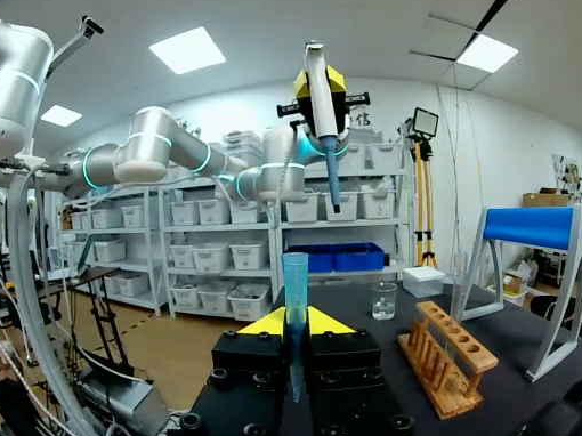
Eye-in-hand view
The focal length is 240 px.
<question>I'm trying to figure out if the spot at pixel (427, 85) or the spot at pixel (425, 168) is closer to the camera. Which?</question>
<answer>The spot at pixel (425, 168) is closest.</answer>
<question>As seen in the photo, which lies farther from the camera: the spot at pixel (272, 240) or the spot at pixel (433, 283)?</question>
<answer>That would be the spot at pixel (272, 240).</answer>
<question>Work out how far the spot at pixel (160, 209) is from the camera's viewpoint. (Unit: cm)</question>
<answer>220 centimetres, roughly.</answer>
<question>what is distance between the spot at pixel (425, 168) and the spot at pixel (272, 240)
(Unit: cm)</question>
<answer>About 158 centimetres.</answer>
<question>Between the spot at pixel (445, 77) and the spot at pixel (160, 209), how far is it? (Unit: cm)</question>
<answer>The distance is about 359 centimetres.</answer>
